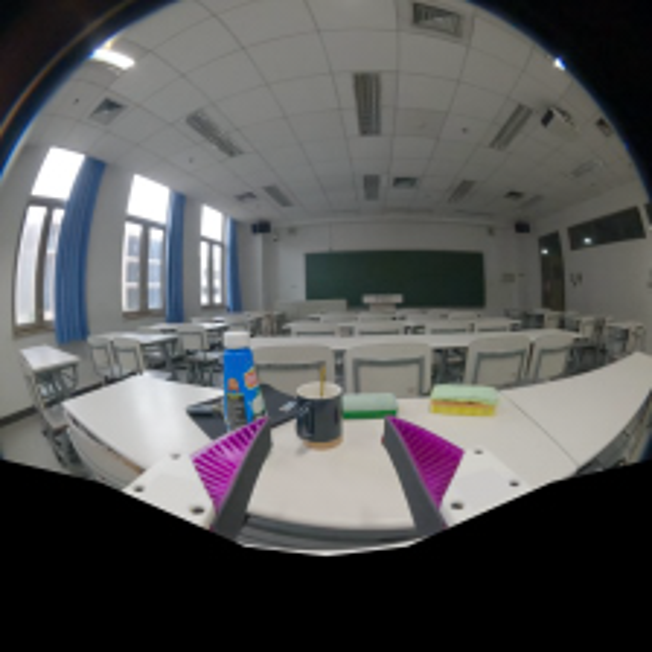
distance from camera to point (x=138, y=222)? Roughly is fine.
about 3.0 meters
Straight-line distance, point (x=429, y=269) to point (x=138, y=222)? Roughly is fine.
about 6.3 meters
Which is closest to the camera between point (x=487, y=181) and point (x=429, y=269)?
point (x=487, y=181)
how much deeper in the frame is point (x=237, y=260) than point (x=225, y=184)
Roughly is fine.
about 2.3 meters
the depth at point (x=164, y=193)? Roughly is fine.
about 3.4 meters
